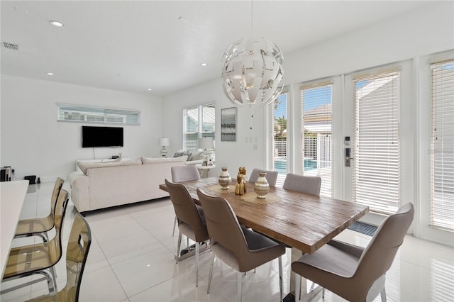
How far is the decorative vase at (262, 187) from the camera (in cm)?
186.1
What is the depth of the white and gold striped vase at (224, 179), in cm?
223.0
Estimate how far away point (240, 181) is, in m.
2.057
